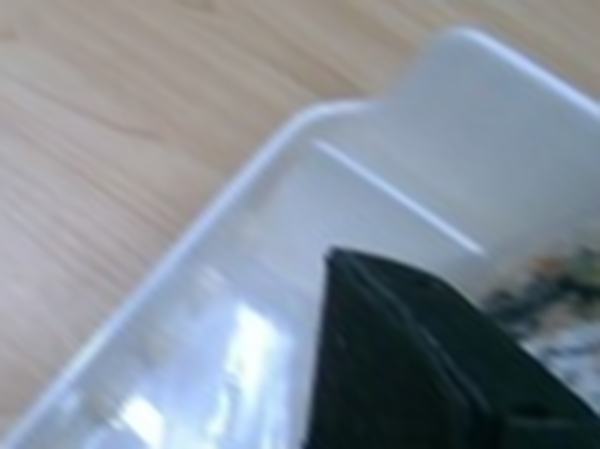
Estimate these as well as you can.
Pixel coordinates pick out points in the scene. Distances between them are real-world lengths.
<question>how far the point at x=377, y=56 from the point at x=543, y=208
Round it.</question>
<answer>About 5 inches.</answer>
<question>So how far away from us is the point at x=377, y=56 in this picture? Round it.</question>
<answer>About 16 inches.</answer>
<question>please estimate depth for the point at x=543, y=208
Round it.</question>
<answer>About 12 inches.</answer>
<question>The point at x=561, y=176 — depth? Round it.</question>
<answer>About 12 inches.</answer>
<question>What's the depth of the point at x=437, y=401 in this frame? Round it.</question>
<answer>About 3 inches.</answer>
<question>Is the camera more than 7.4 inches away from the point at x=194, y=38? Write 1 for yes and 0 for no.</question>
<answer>1</answer>
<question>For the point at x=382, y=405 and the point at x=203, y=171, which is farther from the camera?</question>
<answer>The point at x=203, y=171.</answer>
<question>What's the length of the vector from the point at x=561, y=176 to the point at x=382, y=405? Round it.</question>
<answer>About 8 inches.</answer>
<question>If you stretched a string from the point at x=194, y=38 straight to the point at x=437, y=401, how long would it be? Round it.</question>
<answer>About 12 inches.</answer>
